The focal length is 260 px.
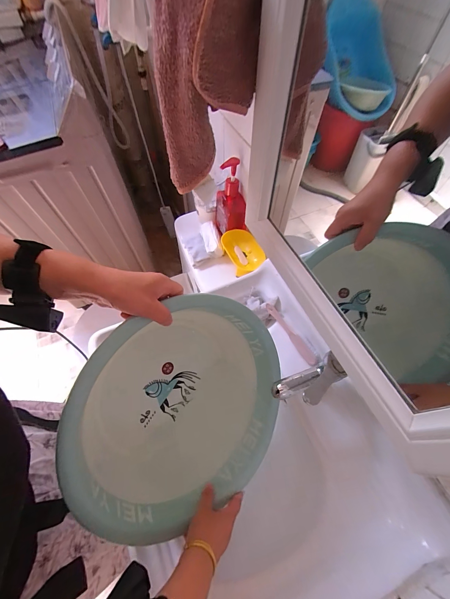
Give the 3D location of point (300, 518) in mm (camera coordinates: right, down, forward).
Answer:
(136, 393, 465)

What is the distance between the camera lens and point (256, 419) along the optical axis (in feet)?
1.75

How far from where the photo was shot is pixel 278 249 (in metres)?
0.34

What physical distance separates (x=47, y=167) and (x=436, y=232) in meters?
1.02

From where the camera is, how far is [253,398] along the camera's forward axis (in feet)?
1.79

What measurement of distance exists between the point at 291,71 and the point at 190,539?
558 millimetres

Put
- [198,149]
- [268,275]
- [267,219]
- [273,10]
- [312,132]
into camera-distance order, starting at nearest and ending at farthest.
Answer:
[273,10] → [198,149] → [267,219] → [268,275] → [312,132]

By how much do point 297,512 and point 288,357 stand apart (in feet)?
0.95

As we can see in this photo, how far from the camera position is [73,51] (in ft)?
4.16

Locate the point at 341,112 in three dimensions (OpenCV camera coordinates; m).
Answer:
(0.795, -1.281, 1.769)

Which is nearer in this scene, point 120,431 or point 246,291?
point 120,431

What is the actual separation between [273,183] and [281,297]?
36.6 centimetres

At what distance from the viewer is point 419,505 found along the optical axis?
1.358 ft

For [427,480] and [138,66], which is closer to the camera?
[427,480]

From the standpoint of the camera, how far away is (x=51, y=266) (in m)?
0.30

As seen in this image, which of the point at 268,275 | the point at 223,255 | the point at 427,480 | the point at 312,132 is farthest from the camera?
the point at 312,132

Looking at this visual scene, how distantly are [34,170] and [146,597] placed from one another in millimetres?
1023

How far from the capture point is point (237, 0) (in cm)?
20.5

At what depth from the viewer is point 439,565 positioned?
1.280ft

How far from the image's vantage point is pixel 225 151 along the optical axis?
2.621ft

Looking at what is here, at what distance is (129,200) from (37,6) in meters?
1.14

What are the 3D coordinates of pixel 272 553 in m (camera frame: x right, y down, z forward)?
(0.081, 0.435, 0.442)

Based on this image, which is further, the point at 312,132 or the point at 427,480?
the point at 312,132
